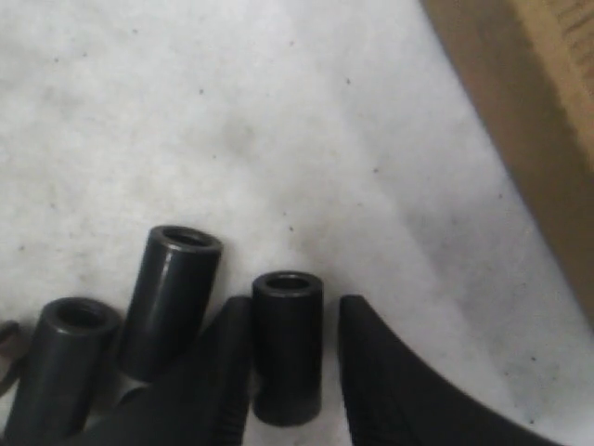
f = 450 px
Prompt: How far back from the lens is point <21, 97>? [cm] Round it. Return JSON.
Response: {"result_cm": 11}

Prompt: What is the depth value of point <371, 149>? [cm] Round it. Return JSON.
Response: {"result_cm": 12}

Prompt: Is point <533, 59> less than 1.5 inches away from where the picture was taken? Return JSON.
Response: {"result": false}

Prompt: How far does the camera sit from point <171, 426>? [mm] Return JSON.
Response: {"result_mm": 63}

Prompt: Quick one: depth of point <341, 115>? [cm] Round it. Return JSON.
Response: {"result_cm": 12}

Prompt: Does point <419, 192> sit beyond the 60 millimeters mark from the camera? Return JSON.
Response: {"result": true}

